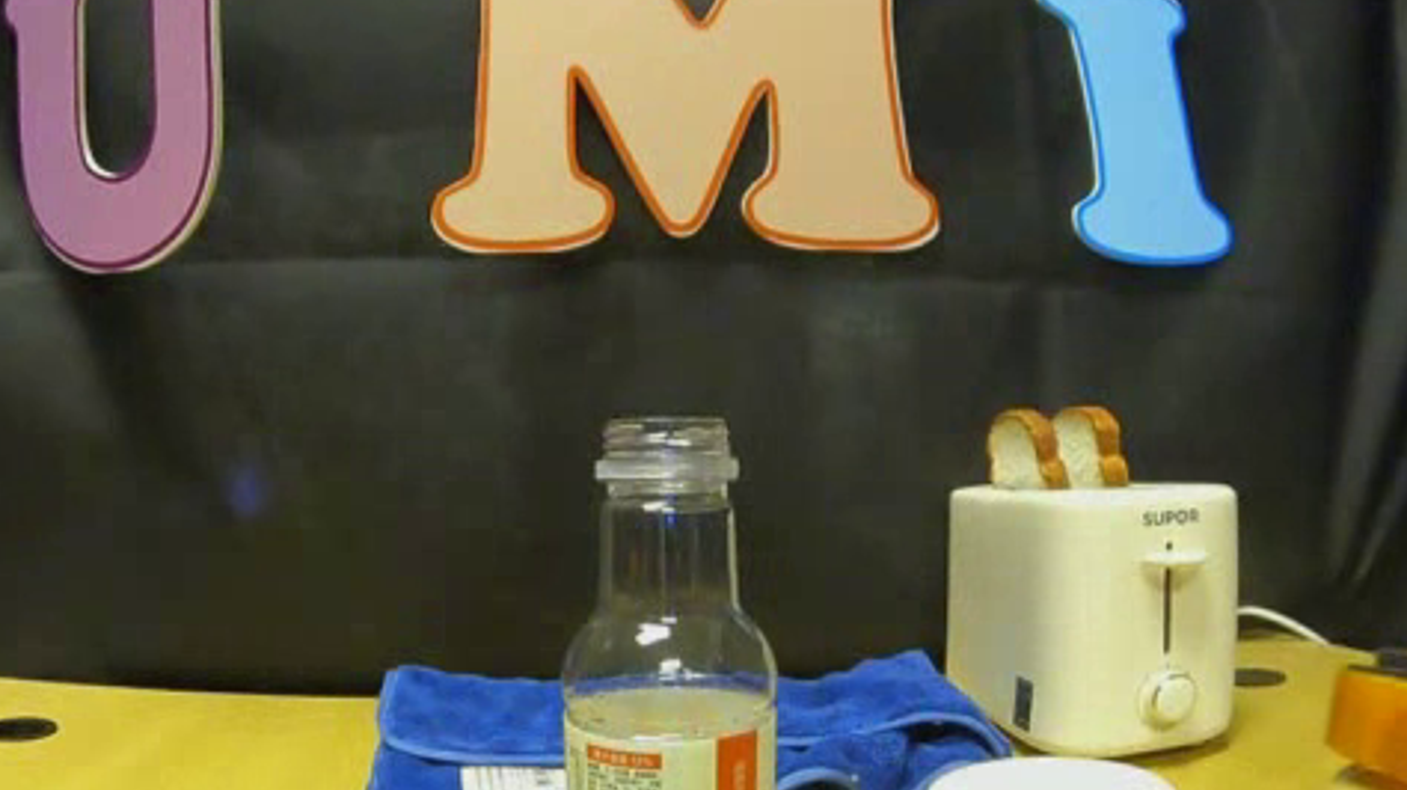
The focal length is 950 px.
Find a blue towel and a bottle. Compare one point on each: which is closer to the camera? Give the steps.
Blue towel: at (880, 720), depth ≈ 46.2 cm
Bottle: at (669, 675), depth ≈ 25.5 cm
Comparison: 25.5 < 46.2
Closer to the camera: bottle
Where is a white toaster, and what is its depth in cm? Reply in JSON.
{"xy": [1090, 654], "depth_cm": 44.8}
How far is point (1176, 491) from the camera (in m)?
0.44
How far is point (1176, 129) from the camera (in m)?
0.66
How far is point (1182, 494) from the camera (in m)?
0.44
